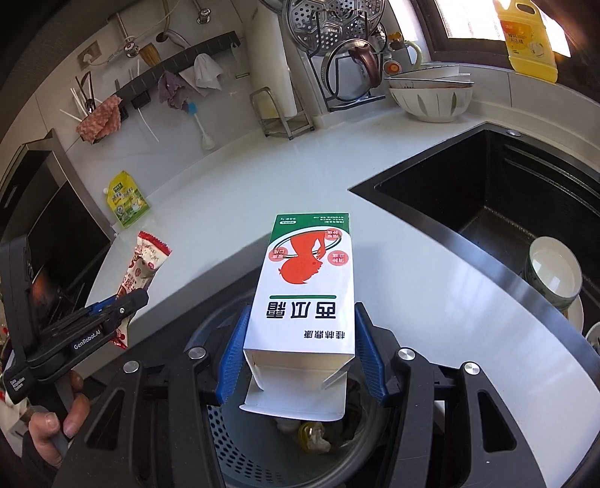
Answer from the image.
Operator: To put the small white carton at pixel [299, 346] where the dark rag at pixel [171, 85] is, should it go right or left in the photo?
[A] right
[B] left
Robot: [B] left
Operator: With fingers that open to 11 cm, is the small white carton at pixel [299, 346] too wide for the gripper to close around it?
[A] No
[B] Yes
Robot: [A] No
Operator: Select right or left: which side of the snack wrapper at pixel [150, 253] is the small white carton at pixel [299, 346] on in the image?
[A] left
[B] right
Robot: [B] right
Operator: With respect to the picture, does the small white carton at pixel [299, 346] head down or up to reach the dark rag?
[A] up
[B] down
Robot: [A] up
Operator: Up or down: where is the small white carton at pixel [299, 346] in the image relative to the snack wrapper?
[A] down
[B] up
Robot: [A] down
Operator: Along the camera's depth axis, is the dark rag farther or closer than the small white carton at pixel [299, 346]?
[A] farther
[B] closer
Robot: [A] farther
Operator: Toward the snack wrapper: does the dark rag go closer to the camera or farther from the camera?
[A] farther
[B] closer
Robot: [B] closer
